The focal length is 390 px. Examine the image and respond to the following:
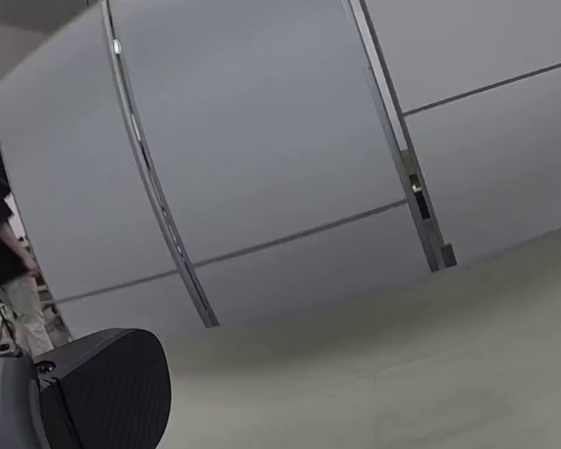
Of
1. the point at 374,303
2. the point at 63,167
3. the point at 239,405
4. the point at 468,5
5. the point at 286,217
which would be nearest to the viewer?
the point at 239,405

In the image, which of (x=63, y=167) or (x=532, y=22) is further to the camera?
(x=63, y=167)

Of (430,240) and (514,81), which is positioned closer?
(514,81)

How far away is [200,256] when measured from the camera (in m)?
1.675

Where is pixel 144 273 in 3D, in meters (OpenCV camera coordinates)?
(-0.640, 0.240, 1.783)

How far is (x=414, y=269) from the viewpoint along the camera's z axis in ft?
4.743

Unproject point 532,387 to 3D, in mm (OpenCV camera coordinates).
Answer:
(339, 254, 451)

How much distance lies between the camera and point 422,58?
1.191 m

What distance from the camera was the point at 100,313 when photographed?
1.958 metres

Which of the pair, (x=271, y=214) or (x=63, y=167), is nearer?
(x=271, y=214)

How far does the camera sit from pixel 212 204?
5.195 feet

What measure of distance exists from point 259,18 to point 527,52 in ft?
3.312

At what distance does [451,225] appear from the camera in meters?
1.348

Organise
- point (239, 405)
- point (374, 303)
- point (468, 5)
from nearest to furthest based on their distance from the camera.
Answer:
point (239, 405), point (374, 303), point (468, 5)

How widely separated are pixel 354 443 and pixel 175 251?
1276 mm

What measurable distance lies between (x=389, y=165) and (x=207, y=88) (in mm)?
762

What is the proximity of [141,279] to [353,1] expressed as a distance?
1507mm

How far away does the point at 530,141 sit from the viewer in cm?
117.1

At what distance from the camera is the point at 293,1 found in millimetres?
1258

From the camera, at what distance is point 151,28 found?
1434mm

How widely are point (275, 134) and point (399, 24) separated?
609 millimetres

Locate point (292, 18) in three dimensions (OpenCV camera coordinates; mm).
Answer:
(15, -741, 1279)

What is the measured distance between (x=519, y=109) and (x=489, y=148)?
0.606ft
